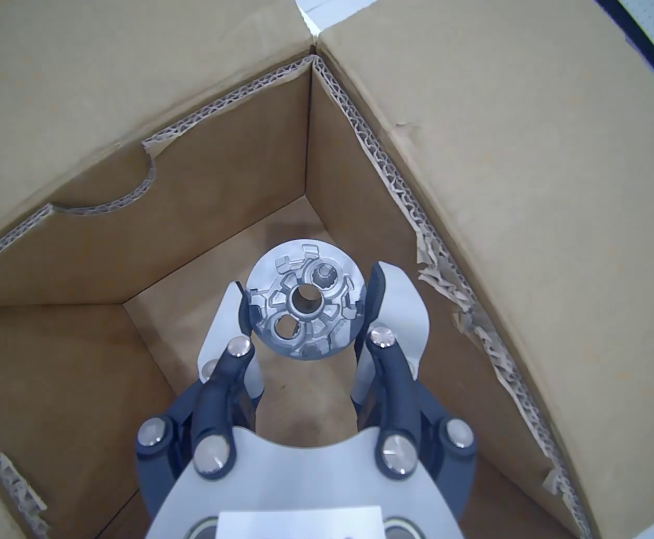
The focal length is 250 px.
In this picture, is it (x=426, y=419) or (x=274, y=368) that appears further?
(x=274, y=368)

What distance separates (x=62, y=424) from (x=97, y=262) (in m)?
0.098

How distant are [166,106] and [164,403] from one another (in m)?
0.238

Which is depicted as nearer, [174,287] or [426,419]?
[426,419]

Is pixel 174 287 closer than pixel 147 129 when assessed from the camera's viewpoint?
No

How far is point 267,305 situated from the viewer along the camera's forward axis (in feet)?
0.349

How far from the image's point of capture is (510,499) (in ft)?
0.542

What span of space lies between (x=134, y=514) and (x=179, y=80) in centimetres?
24.2

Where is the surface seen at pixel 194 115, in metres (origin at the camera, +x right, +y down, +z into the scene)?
(-0.059, -0.068, 0.108)

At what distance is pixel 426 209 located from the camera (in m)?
0.113

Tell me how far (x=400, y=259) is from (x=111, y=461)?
0.726ft

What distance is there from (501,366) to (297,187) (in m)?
0.206

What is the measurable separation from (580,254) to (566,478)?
0.110 meters

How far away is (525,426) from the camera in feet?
0.398

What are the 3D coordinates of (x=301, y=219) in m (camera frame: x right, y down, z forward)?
(-0.028, -0.049, 0.264)

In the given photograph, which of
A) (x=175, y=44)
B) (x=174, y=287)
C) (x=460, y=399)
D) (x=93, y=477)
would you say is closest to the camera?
(x=175, y=44)

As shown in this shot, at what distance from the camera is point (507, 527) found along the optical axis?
0.150m

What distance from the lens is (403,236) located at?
0.428ft

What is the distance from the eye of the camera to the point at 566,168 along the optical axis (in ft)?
0.344

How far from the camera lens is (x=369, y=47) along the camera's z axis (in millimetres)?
110

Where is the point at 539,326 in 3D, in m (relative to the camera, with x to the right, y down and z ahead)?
(0.091, 0.025, 0.106)

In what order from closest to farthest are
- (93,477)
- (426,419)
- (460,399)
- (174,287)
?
(426,419) → (93,477) → (460,399) → (174,287)

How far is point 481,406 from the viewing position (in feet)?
0.515
